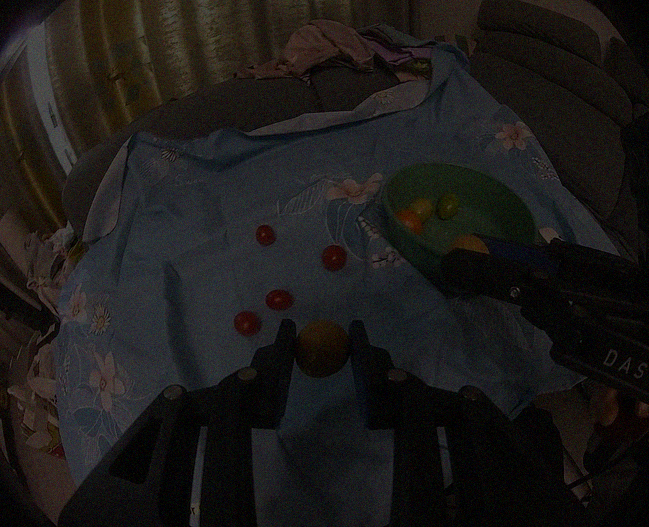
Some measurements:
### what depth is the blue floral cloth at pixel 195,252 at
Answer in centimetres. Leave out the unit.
33

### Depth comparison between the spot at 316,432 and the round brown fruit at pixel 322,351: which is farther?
spot at 316,432

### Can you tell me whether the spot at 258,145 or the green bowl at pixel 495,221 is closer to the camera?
green bowl at pixel 495,221

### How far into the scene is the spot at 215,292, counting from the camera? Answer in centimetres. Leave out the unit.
31

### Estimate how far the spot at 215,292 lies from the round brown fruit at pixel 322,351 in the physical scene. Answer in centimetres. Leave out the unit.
25

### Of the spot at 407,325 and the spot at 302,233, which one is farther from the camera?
spot at 302,233

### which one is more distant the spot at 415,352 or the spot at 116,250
spot at 116,250

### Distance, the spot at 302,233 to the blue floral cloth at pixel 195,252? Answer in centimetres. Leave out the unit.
16

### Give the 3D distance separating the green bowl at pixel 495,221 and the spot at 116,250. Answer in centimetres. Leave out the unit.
67

